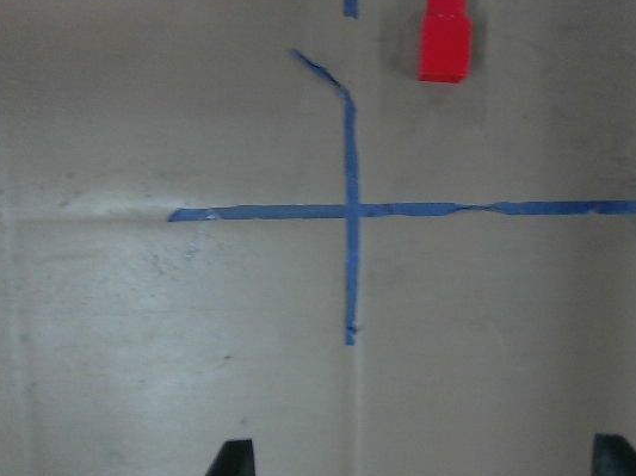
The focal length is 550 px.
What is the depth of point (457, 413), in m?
0.43
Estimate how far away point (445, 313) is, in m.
0.42
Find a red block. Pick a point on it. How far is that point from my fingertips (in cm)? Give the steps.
Where the fingertips would meet: pixel (420, 450), depth ≈ 16.0 cm
Red block: pixel (446, 26), depth ≈ 35.7 cm
Forward = object depth − fingertip depth = 35.7 − 16.0 = 19.7 cm
Right of the fingertips ≈ 3.2 cm
Down from the fingertips ≈ -20.2 cm
Distance = √(forward² + right² + down²) = √(19.7² + 3.2² + (-20.2)²) = 28.4 cm
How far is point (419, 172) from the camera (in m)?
0.40
